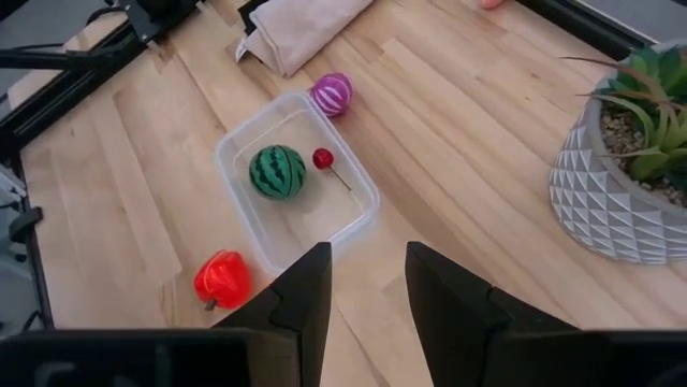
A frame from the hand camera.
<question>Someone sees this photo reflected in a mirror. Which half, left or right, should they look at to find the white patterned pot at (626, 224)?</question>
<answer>Left</answer>
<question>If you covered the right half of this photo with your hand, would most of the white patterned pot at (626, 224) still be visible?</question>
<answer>No</answer>
